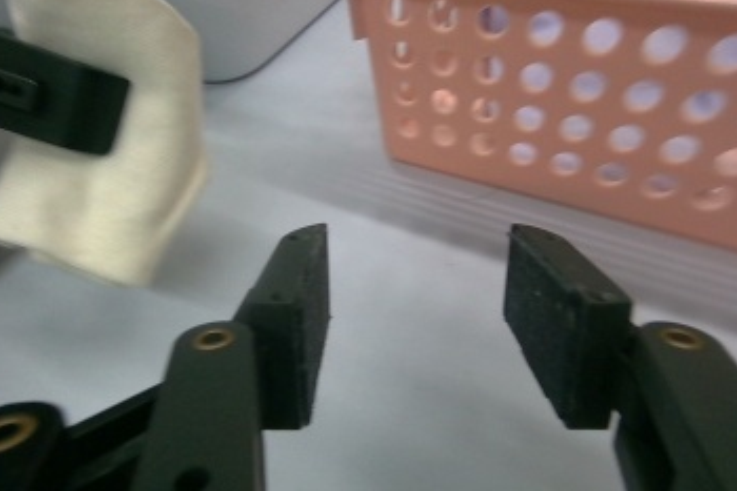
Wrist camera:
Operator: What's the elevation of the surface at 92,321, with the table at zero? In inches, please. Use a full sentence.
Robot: Measured up from the table, the surface at 92,321 is at 0.0 in.
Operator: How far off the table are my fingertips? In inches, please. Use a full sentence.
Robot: The fingertips are 1.7 in off the table.
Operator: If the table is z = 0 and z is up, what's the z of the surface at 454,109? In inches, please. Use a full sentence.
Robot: The surface at 454,109 is 1.4 in above the table.
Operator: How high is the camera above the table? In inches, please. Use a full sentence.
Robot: The camera is 5.3 in above the table.
